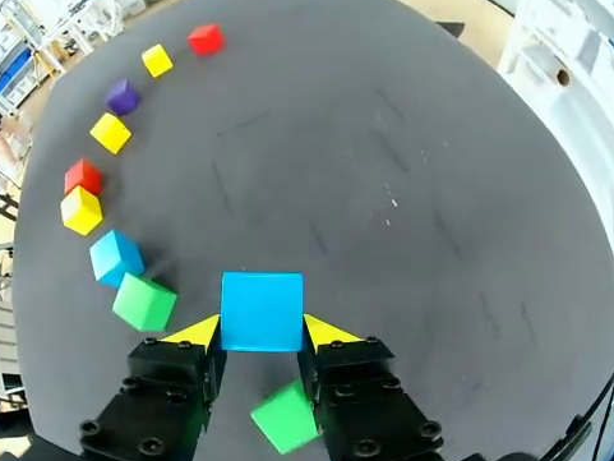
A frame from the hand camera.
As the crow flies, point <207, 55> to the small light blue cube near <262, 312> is 32.3 cm.
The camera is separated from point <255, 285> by 9.7 cm.
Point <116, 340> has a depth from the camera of 16.4 cm.
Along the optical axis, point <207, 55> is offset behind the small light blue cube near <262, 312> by 17.5 cm.
